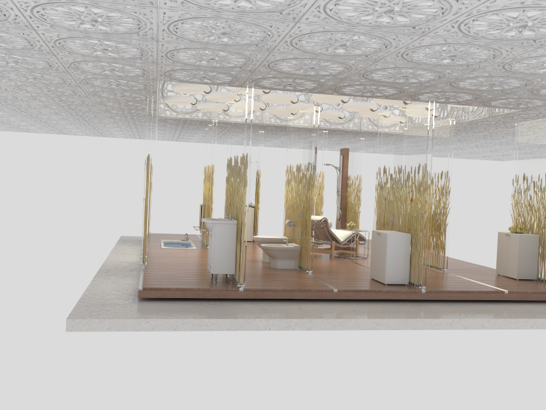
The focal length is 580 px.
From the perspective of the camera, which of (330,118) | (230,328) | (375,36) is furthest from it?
(330,118)

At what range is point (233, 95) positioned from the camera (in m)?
11.3

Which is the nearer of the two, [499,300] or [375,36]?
[375,36]

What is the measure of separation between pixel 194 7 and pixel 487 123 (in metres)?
8.37

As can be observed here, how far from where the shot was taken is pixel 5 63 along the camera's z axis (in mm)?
7726

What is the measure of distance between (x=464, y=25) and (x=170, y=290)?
14.7 ft

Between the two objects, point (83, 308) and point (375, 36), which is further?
point (83, 308)

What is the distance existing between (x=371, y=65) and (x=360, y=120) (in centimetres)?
750

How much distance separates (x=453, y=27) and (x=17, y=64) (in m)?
5.73

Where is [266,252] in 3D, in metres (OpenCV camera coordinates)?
(-0.10, 0.76, 9.33)

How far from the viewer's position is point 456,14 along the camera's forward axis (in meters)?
4.79

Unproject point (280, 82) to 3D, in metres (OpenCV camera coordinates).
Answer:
(0.11, -1.74, 8.18)

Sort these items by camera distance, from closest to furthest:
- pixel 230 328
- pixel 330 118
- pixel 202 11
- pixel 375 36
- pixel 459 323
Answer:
1. pixel 202 11
2. pixel 375 36
3. pixel 230 328
4. pixel 459 323
5. pixel 330 118

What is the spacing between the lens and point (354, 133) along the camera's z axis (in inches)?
582

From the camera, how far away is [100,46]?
256 inches

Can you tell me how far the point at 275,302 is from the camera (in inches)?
292

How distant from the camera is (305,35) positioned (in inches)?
223

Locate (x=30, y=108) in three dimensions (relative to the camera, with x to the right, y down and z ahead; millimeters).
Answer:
(-5348, -2116, 12764)

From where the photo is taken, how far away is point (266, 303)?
7.34 meters

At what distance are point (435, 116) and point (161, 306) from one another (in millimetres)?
8017

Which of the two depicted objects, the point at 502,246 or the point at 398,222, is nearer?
the point at 398,222

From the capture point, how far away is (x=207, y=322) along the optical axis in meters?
6.32

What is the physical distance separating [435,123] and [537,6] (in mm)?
5834
